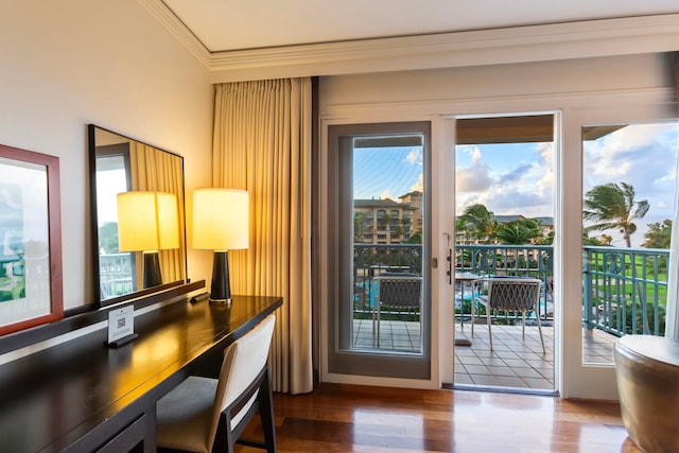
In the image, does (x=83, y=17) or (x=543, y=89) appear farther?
(x=543, y=89)

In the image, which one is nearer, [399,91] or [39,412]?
[39,412]

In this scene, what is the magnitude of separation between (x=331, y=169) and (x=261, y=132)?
0.59m

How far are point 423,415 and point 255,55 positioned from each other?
2763 mm

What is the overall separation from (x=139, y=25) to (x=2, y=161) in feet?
3.55

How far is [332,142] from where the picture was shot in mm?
2508

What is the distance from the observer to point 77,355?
1.22 m

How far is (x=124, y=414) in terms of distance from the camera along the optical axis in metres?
0.86

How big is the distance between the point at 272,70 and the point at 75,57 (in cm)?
124

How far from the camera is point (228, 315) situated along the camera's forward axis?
68.7 inches

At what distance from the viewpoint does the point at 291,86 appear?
7.70ft

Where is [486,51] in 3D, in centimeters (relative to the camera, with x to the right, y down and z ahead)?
(99, -118, 215)

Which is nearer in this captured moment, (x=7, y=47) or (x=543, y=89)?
(x=7, y=47)

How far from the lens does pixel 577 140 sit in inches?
89.1

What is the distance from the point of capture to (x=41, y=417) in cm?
81

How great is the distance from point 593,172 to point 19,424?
10.4 ft

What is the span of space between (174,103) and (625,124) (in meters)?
3.07

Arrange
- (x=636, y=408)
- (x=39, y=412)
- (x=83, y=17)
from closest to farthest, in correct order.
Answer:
(x=39, y=412), (x=83, y=17), (x=636, y=408)

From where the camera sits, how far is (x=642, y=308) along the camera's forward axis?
2.30m

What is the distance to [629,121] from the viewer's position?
2.21 meters

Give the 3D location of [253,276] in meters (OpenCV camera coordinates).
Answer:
(-0.65, 0.38, 2.41)

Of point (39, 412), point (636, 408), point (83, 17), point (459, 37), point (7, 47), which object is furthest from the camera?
point (459, 37)

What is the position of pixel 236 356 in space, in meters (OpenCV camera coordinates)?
(-0.37, 0.46, 1.13)
